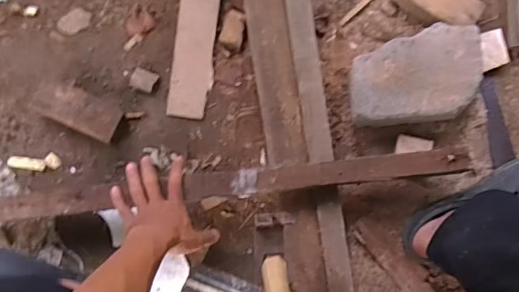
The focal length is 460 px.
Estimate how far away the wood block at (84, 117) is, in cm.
72.1
